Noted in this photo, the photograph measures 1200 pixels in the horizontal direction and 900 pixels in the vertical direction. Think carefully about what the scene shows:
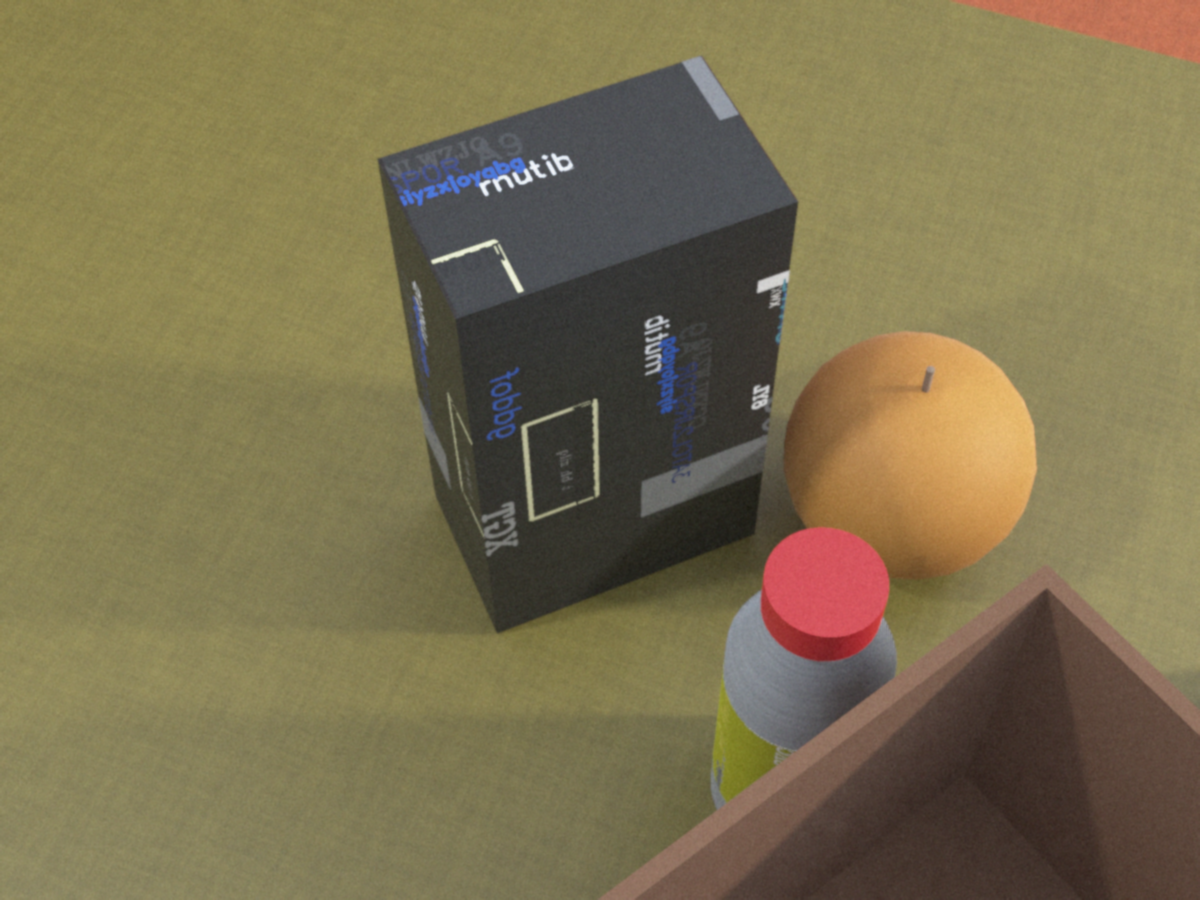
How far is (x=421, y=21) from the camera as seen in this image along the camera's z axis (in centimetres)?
69.5

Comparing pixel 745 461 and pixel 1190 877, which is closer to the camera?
pixel 1190 877

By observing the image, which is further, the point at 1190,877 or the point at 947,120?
the point at 947,120

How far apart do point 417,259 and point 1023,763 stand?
218 millimetres

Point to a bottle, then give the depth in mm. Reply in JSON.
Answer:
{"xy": [800, 654], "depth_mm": 408}

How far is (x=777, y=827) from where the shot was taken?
40.7 cm

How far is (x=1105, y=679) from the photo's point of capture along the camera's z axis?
1.349 ft

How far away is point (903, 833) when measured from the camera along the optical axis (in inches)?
19.65

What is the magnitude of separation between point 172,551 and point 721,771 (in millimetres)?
200

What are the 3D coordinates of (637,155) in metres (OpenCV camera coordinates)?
(0.010, -0.075, 0.430)

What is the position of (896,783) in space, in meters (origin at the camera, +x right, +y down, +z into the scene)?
(0.080, 0.090, 0.457)

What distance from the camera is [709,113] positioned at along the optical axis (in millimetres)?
437

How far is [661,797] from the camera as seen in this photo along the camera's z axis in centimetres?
50.9

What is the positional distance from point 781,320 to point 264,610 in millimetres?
199

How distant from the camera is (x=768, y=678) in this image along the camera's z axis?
42.1 centimetres

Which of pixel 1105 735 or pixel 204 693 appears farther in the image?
pixel 204 693

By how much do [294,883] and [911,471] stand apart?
0.714 ft

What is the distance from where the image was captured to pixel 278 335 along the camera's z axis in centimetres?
60.7
